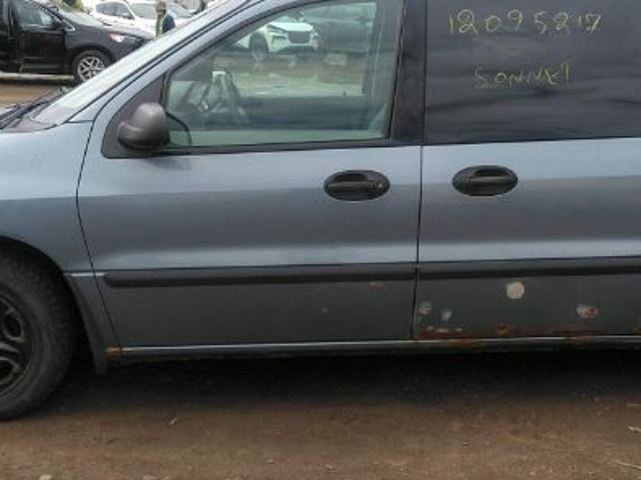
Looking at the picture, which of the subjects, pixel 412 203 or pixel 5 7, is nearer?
pixel 412 203

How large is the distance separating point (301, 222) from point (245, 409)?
0.87 meters

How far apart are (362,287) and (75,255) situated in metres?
1.07

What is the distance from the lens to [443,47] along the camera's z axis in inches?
144

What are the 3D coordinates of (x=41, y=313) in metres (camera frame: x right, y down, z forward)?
(-1.05, 0.27, 3.71)

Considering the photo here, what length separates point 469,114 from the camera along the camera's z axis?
142 inches

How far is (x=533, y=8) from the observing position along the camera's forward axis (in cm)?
369

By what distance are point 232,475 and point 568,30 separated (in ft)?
6.87

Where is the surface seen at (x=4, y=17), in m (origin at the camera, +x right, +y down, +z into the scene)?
(-5.49, -3.89, 16.81)

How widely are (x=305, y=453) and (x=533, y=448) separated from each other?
0.84 meters

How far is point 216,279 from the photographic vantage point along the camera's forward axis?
363 centimetres

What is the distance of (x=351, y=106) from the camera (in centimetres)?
368

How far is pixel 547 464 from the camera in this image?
346 centimetres

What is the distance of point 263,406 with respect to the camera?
13.1 ft

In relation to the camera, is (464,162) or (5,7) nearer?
(464,162)

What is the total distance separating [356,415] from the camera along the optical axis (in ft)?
12.7

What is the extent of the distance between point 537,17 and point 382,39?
621mm

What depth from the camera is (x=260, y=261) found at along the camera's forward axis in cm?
361

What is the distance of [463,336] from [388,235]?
519 millimetres

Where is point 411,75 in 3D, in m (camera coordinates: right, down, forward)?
(0.35, -0.63, 3.64)
